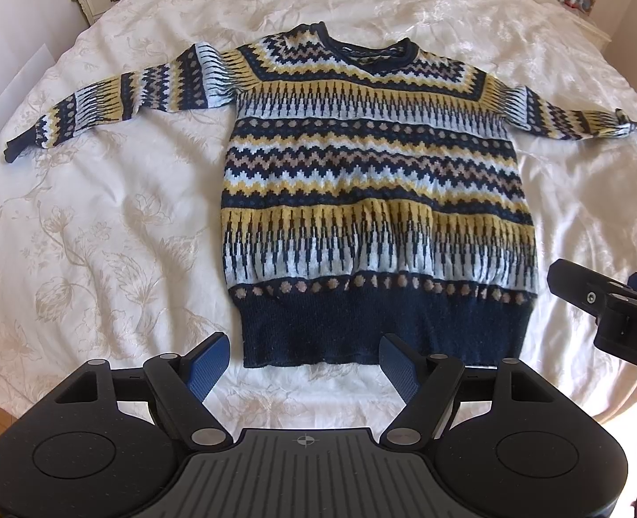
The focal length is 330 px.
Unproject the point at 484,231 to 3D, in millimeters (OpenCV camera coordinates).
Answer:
(191, -32, 343)

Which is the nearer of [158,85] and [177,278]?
[177,278]

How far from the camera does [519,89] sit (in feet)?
1.418

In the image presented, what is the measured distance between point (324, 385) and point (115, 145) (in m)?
0.418

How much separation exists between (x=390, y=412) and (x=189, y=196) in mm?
328

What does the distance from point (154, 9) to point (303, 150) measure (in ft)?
2.099

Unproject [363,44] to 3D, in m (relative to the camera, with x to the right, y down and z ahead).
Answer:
(0.085, -0.387, 0.501)

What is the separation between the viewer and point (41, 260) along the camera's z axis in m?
0.297

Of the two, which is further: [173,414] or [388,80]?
[388,80]

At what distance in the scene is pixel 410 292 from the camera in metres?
0.324

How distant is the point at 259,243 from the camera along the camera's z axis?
0.339 metres

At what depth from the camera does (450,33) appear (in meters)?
0.534

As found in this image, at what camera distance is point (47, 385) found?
0.250 metres

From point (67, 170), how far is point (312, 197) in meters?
0.359

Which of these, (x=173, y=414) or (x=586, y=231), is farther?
(x=586, y=231)

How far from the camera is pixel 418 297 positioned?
1.065 feet

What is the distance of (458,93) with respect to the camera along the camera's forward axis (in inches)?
17.29

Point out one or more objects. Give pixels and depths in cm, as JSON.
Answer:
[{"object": "white bedspread", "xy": [87, 233], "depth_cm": 32.5}, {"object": "patterned sweater", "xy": [371, 199], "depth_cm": 35.7}]
